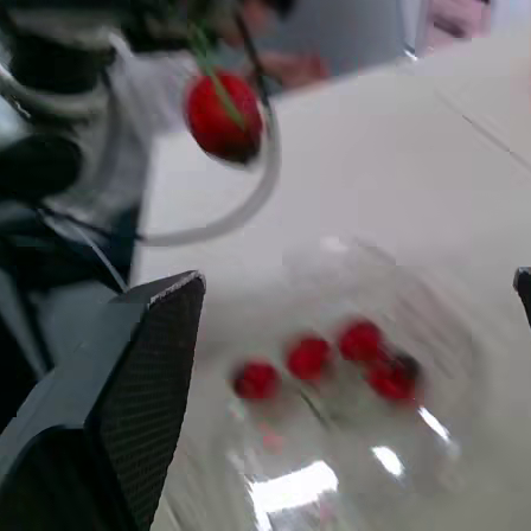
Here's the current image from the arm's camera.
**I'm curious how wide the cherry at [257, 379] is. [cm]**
around 3.0 centimetres

